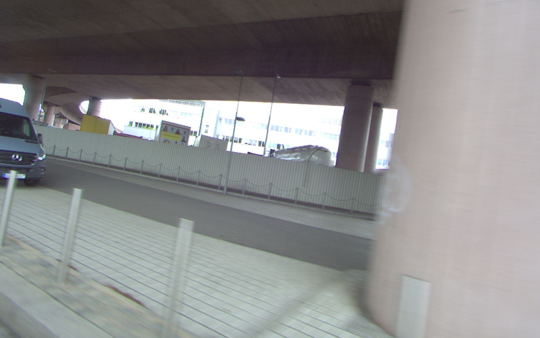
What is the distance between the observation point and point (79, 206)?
7.94 metres

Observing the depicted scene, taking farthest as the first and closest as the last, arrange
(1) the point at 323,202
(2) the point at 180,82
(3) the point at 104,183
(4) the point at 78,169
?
(2) the point at 180,82 → (1) the point at 323,202 → (4) the point at 78,169 → (3) the point at 104,183

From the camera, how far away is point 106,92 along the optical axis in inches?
1793

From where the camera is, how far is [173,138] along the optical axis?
92.5 ft

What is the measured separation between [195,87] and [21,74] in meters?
29.3

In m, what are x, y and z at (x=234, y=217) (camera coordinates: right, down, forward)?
(-1.12, 1.45, 10.29)

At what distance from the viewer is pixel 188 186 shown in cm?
1904

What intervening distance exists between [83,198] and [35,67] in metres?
45.5

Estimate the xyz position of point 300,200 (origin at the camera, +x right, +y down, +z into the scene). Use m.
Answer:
(2.06, 2.01, 22.17)

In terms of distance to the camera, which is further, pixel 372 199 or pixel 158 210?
pixel 372 199

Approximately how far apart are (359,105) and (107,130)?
2506cm

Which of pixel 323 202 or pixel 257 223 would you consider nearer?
pixel 257 223

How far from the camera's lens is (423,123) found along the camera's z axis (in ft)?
10.8

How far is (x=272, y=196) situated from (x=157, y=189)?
9.25 metres

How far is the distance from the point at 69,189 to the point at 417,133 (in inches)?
428

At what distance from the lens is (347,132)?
23.3m

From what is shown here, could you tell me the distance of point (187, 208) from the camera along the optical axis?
34.1 ft

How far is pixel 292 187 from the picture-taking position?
22360mm

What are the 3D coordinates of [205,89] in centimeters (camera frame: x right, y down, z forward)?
(-676, -799, 3421)

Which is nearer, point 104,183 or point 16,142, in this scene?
point 16,142

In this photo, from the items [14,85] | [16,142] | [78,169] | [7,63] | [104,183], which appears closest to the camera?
[16,142]

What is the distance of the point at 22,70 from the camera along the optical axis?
44.8 m

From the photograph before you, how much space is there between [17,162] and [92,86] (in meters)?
40.3
